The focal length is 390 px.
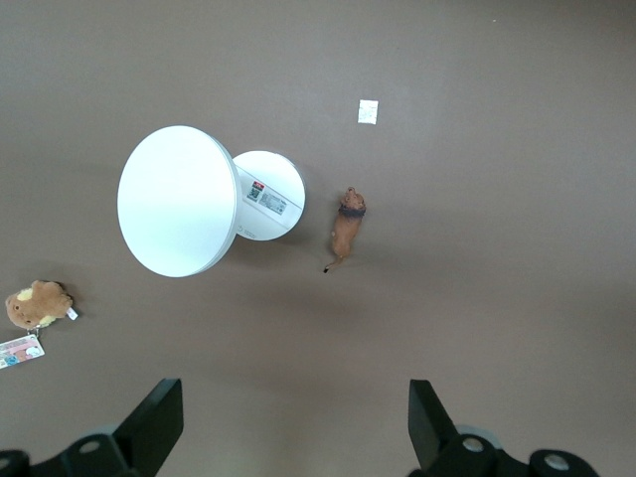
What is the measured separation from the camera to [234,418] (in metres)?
0.61

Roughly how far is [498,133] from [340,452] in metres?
0.54

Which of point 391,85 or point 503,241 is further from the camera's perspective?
point 503,241

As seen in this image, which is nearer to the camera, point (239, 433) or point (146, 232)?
point (146, 232)

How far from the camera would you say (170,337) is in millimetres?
585

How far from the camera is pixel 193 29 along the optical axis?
493 mm

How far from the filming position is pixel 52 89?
51.2 centimetres

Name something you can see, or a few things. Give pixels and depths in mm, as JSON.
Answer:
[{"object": "small white label", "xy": [367, 111], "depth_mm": 512}, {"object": "card tag", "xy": [20, 351], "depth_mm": 590}]

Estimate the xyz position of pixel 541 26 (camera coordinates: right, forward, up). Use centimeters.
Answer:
(28.1, 48.7, 27.6)

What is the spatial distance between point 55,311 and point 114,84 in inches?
13.09

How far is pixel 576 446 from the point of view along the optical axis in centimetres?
61.2

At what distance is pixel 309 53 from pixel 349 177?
0.17m

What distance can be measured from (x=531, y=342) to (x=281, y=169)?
44.9 cm

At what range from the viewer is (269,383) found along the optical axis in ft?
1.96

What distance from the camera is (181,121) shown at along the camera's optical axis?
0.52 metres

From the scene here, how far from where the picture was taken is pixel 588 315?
1.861 feet

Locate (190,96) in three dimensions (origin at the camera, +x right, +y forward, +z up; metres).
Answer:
(-0.174, 0.511, 0.195)

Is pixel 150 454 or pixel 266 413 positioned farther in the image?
pixel 266 413
